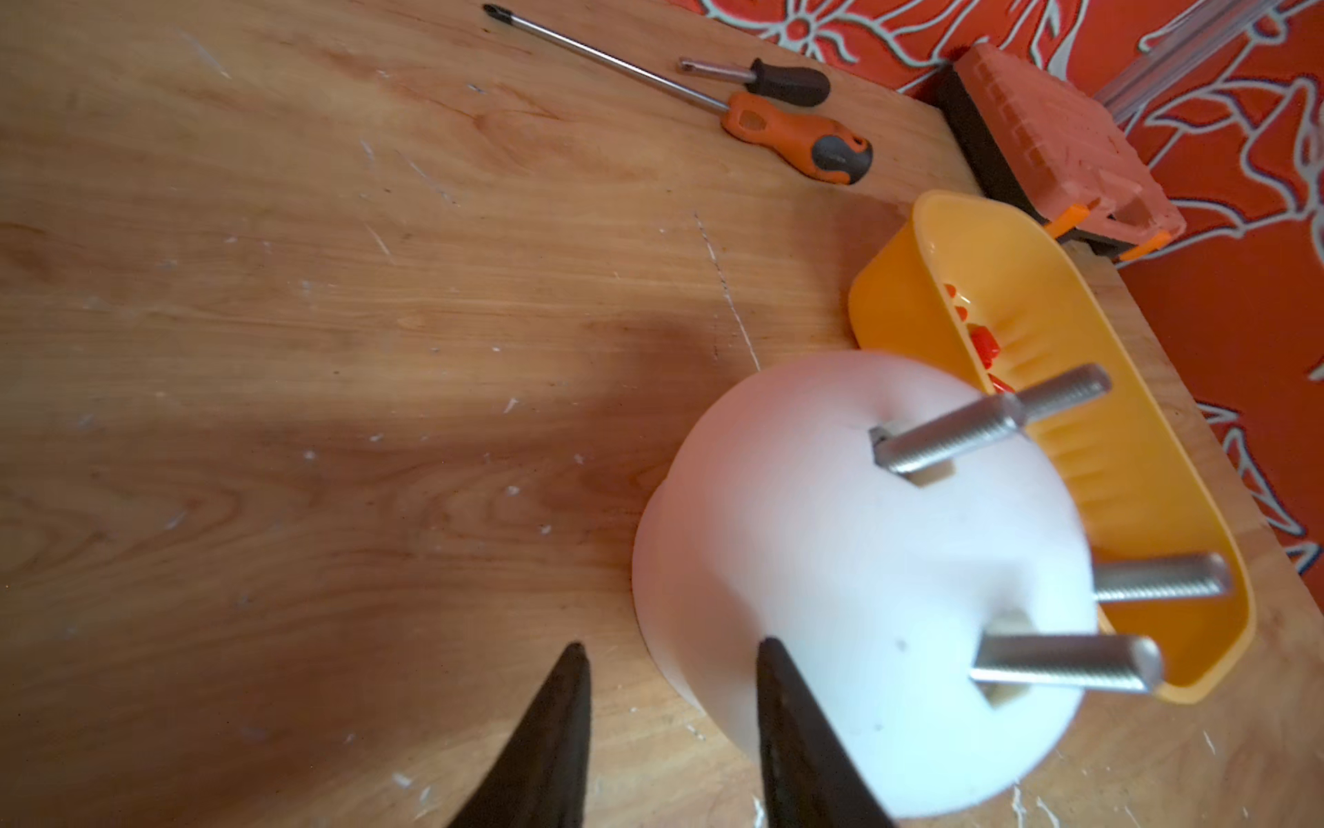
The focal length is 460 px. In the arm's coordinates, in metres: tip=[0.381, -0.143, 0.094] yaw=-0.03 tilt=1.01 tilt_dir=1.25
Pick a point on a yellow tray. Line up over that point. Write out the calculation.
Yellow tray: at (967, 243)
Going straight down, the gripper lands at: (577, 661)
Offset right in the picture ≈ 0.231 m
Offset up in the picture ≈ 0.229 m
Picture right, in the arm's axes = (cos(yaw), sin(yaw)) = (cos(-0.03), sin(-0.03)) = (1.000, -0.030)
Picture up, in the arm's axes = (-sin(yaw), cos(yaw)) = (0.030, 1.000)
Move = offset right × picture right + offset up × picture up = 0.231 × (1.000, -0.030) + 0.229 × (0.030, 1.000) = (0.238, 0.222) m
Goal = tip + move = (0.381, -0.143) + (0.238, 0.222) = (0.619, 0.079) m
Distance to move = √(0.238² + 0.222²) = 0.325 m
Lined up to begin with (within 0.02 m)? 0.325 ≥ 0.02, so no
